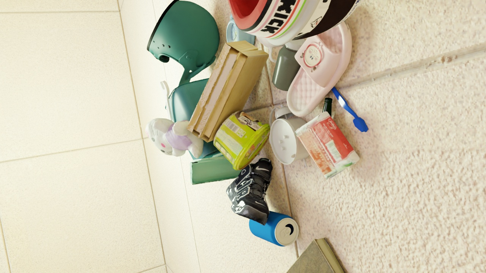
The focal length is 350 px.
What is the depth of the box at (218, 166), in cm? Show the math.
Endpoints: (190, 178), (240, 171)
Physical size: about 14.6 cm
Size in pixels = sqrt((240 - 190)^2 + (178 - 171)^2) = 50 px
Depth = focal length * physical size / size in pixels = 350 * 14.6 / 50 = 102.2 cm
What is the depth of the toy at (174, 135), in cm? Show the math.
Endpoints: (147, 135), (203, 140)
Physical size: about 16.0 cm
Size in pixels = sqrt((203 - 147)^2 + (140 - 135)^2) = 56 px
Depth = focal length * physical size / size in pixels = 350 * 16.0 / 56 = 100.0 cm
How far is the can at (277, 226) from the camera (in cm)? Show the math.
Endpoints: (249, 219), (296, 239)
Physical size: about 13.5 cm
Size in pixels = sqrt((296 - 249)^2 + (239 - 219)^2) = 51 px
Depth = focal length * physical size / size in pixels = 350 * 13.5 / 51 = 92.6 cm
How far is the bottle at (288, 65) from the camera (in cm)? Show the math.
Endpoints: (294, 40), (282, 90)
Physical size: about 11.2 cm
Size in pixels = sqrt((294 - 282)^2 + (90 - 40)^2) = 51 px
Depth = focal length * physical size / size in pixels = 350 * 11.2 / 51 = 76.9 cm
